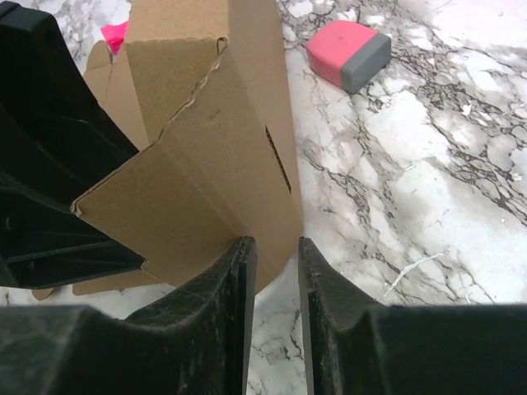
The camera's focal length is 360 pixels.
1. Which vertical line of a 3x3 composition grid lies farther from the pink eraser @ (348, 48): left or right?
Left
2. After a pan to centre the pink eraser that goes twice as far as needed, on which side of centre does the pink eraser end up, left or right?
Left
